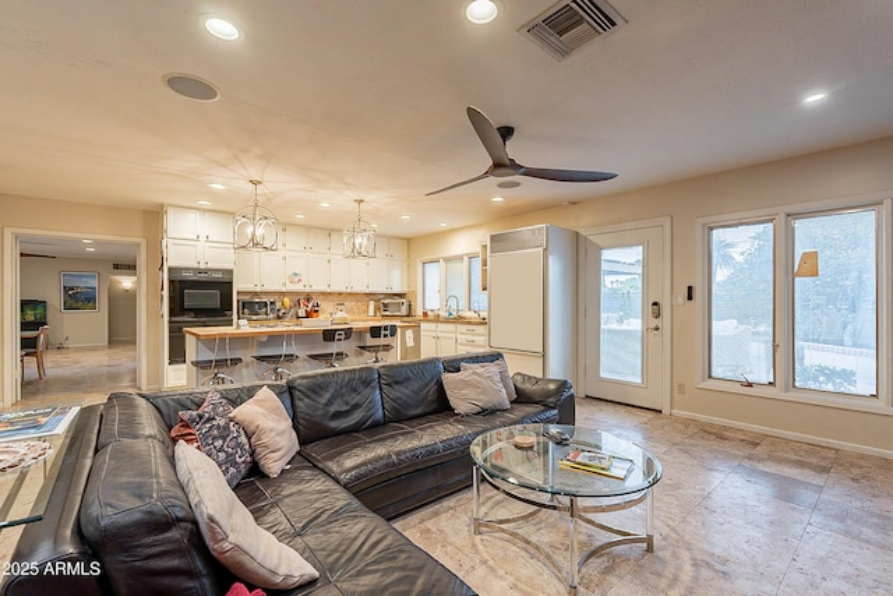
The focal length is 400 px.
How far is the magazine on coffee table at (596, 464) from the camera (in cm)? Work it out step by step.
Edge pixels: (565, 456), (631, 471)
Physical size ≈ 34.6 cm
Size in pixels = √((631 - 565)² + (471 - 456)²) = 68 px
Distance = focal length · physical size / size in pixels = 400 · 34.6 / 68 = 203.5 cm
